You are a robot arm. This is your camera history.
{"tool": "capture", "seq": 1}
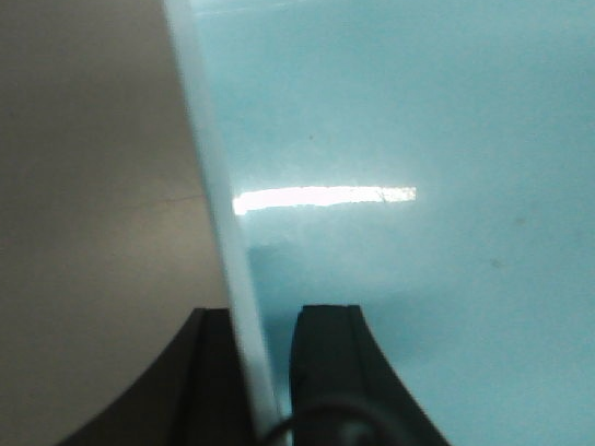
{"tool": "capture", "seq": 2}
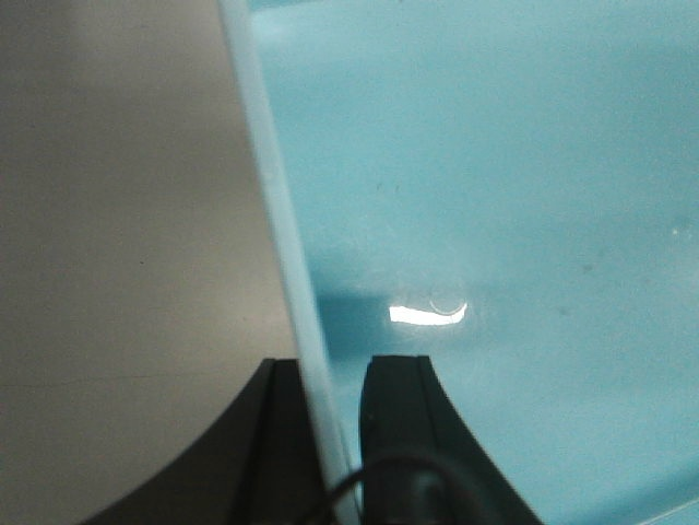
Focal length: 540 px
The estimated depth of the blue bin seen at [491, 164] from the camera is 0.181 metres.
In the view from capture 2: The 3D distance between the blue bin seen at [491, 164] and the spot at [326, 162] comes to 0.056 metres.
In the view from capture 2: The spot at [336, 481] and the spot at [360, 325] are 0.099 metres apart.
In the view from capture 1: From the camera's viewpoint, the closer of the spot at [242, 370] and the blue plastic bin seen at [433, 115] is the spot at [242, 370].
